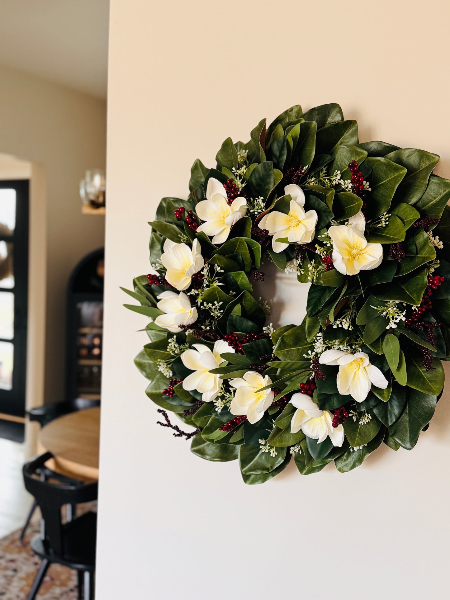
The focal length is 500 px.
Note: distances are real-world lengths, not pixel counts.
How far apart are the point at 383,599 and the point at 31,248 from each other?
3.59 meters

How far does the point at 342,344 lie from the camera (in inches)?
29.2

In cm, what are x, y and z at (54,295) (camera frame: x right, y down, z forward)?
(-138, -4, 402)

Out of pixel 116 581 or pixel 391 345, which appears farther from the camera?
pixel 116 581

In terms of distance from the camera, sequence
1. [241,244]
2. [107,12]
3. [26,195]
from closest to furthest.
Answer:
[241,244], [107,12], [26,195]

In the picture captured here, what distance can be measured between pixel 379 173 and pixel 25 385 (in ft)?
15.2

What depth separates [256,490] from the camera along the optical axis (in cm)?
92

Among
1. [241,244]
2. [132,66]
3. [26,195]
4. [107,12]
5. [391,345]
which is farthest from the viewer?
[26,195]

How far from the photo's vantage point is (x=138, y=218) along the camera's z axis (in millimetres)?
1023

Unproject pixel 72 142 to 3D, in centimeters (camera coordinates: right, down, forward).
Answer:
(-126, -130, 409)

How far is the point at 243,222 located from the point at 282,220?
0.07 metres

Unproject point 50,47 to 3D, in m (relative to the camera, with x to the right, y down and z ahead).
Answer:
(-1.13, -1.64, 3.20)

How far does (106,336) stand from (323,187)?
572 mm

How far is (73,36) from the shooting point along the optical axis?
3.04 m

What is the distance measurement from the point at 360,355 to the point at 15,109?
11.8ft

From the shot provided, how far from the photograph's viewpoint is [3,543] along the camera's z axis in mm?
2967

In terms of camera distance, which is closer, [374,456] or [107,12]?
[374,456]

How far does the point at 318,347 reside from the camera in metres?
0.76

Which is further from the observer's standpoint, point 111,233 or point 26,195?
point 26,195

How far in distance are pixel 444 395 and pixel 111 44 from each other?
942 mm

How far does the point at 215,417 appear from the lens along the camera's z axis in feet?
2.84

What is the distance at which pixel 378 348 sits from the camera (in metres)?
0.71

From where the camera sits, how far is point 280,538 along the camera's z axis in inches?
35.1
